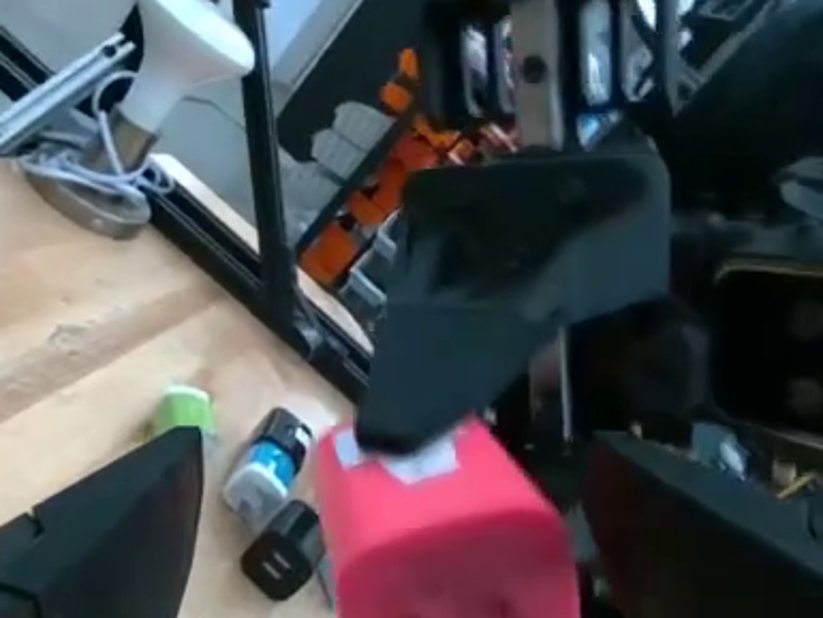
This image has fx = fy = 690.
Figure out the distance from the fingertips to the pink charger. 1.8 centimetres
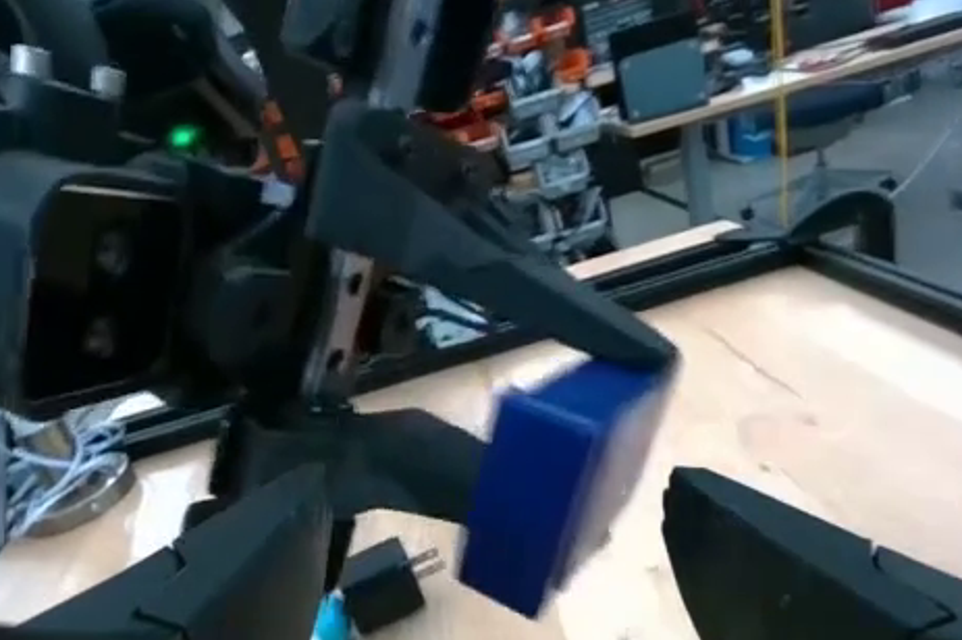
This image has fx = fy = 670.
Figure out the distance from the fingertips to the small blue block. 1.7 centimetres
